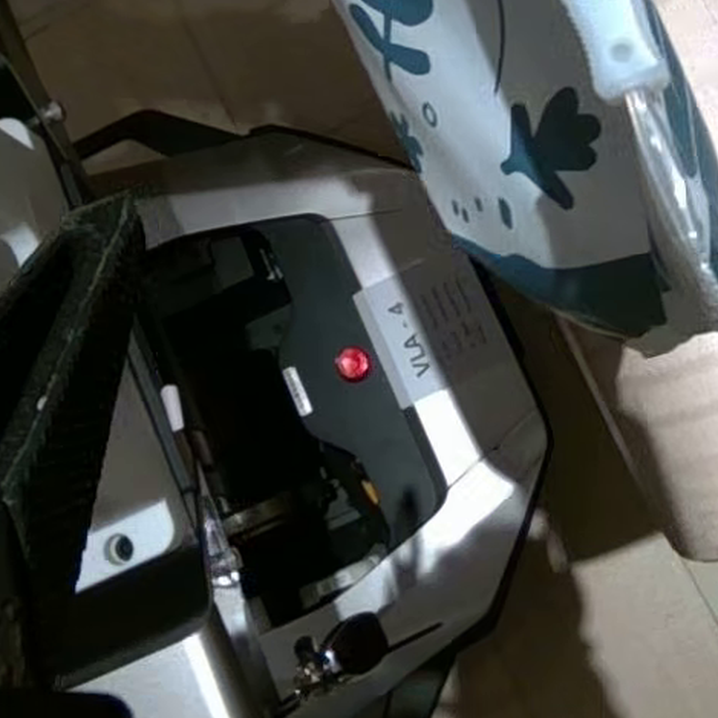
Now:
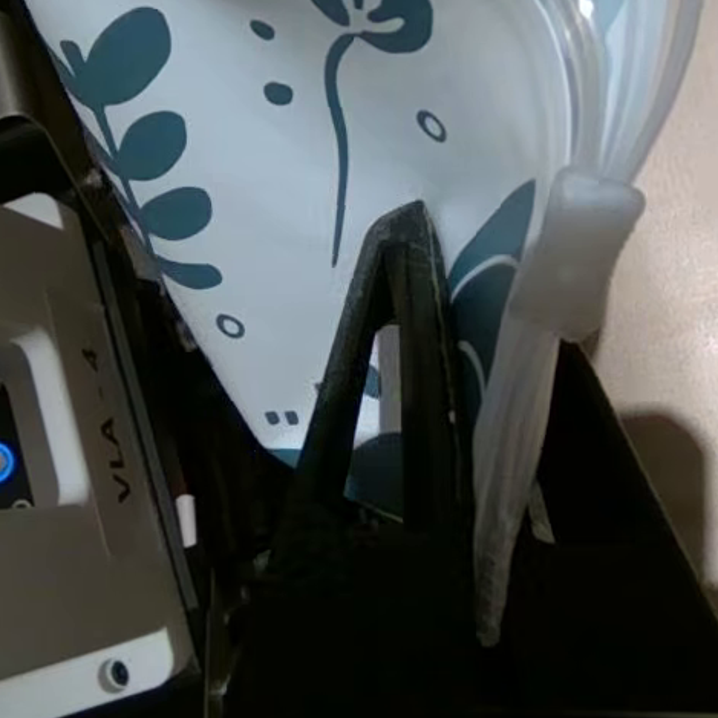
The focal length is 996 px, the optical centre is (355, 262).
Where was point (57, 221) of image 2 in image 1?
[29, 142]
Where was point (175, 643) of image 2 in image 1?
[173, 517]
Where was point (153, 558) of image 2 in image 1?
[147, 438]
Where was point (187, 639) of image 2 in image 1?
[184, 515]
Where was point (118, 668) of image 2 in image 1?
[123, 542]
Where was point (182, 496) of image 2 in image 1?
[168, 386]
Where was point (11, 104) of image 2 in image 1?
out of view
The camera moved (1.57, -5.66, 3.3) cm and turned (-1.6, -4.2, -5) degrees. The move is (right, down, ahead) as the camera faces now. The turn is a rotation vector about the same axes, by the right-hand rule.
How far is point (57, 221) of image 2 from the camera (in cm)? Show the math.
Match in image 1: (29, 142)
Lens distortion: small
With the camera's turn undone = (29, 142) rotated by (1.6, 4.2, 5) degrees = (119, 92)
Shift in y = 92 - 221 = -129 px
Pixels from centre = 92 - 262 = -170 px
Depth = (focal length * move down - pixels from centre * move ahead) / shift = (996 * (-5.66) - (-170) * 3.3) / (-129) = (-5637.36 - (-561)) / (-129) = -5076.36 / (-129) = 39.4 cm
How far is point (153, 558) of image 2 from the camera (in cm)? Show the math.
Match in image 1: (147, 438)
Lens distortion: small
With the camera's turn undone = (147, 438) rotated by (1.6, 4.2, 5) degrees = (210, 392)
Shift in y = 392 - 558 = -166 px
Pixels from centre = 392 - 262 = 130 px
Depth = (focal length * move down - pixels from centre * move ahead) / shift = (996 * (-5.66) - 130 * 3.3) / (-166) = (-5637.36 - 429) / (-166) = -6066.36 / (-166) = 36.5 cm
